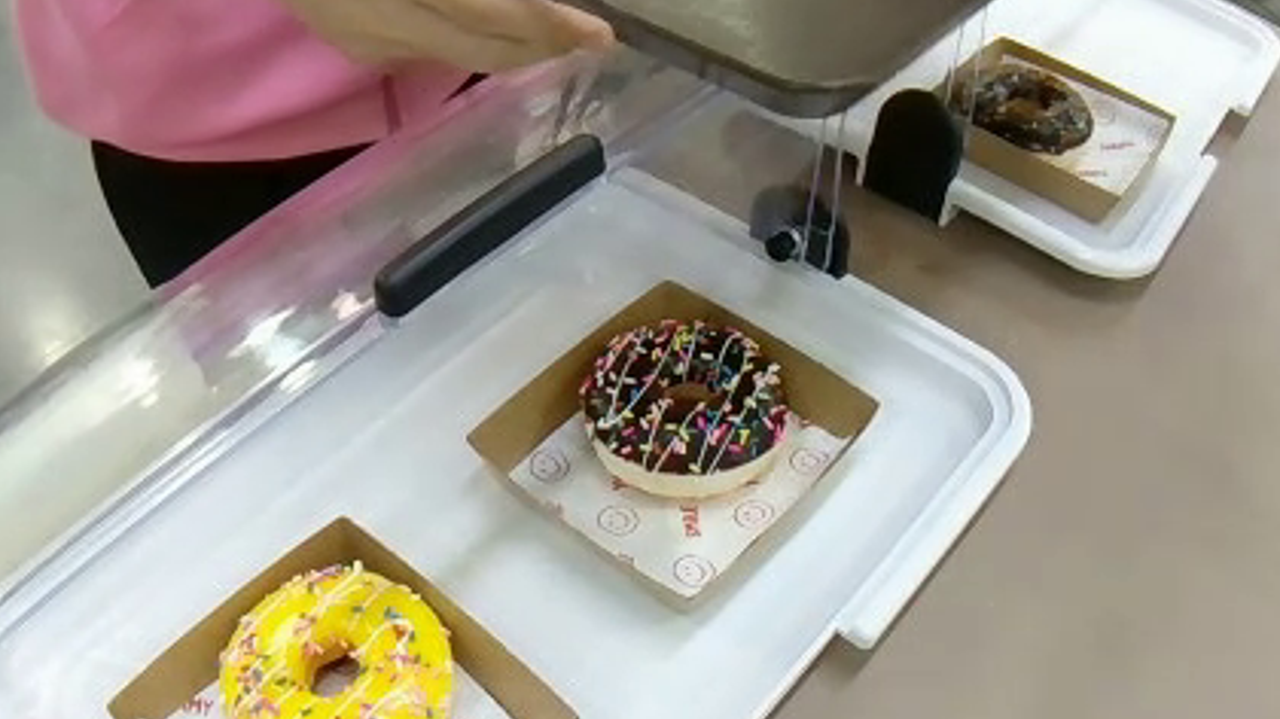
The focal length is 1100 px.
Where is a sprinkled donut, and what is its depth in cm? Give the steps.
Location: (681, 394)
Edge pixels: (583, 409), (787, 409)
Apparent size = 787 - 583 = 204 px
Real size ≈ 9.1 cm
Distance from the camera = focal length × real size / apparent size = 1100 × 9.1 / 204 = 49.1 cm
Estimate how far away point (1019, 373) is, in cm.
55.5
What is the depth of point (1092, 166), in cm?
64.4
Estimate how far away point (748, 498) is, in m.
0.498
